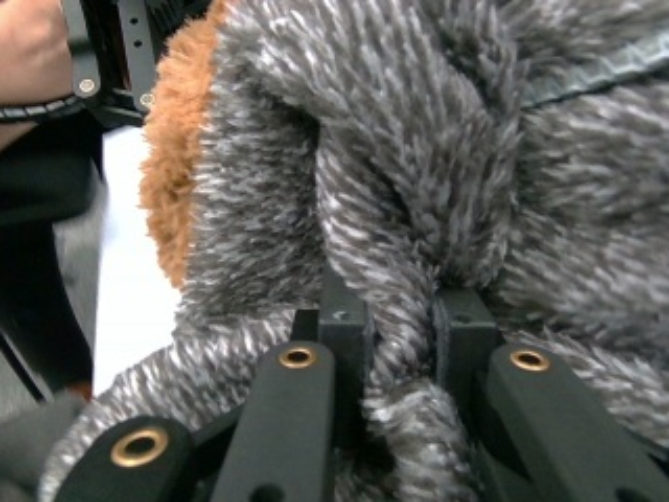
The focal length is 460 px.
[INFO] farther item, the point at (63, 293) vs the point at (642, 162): point at (63, 293)
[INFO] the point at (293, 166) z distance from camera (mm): 101
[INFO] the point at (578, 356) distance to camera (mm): 89
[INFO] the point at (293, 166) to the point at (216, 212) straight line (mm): 20
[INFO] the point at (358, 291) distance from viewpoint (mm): 87
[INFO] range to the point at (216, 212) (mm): 103
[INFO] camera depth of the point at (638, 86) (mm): 81
